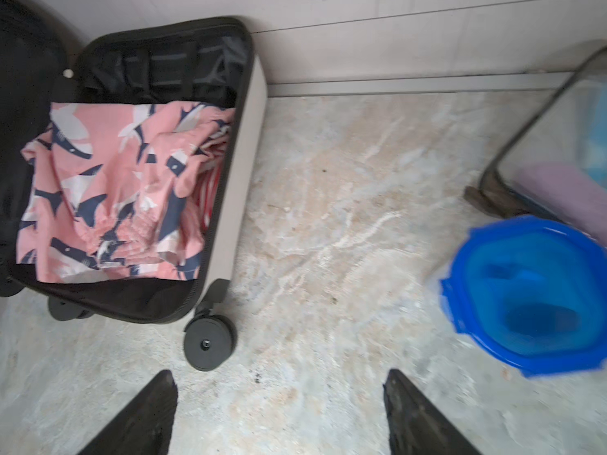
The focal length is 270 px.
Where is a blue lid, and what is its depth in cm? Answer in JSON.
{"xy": [536, 292], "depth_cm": 18.4}
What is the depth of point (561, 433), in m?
0.248
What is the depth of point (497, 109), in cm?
33.0
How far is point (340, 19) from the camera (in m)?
0.340
